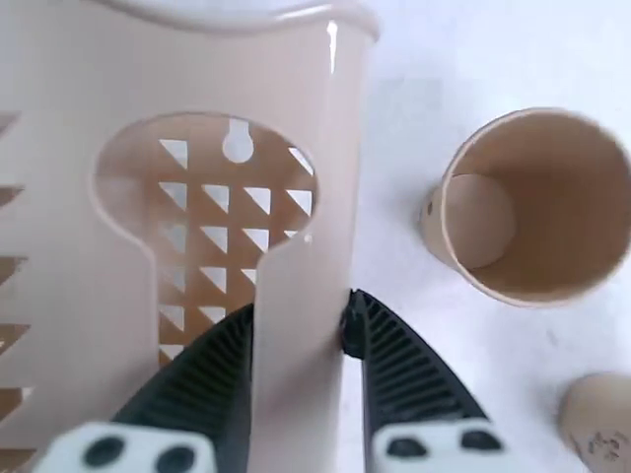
Query: Depth reading at point (373, 330)? [meters]
Result: roughly 0.120m
Query: which one closer to camera, point (157, 422) or point (506, 89)?
Result: point (157, 422)
Query: Which is more close to camera, point (375, 339) or point (451, 28)?
Result: point (375, 339)
Query: How far does point (412, 154) sit from point (506, 89)? [meters]
Result: roughly 0.063m
Query: How far from point (373, 330) is point (539, 411)? [meters]
Result: roughly 0.192m
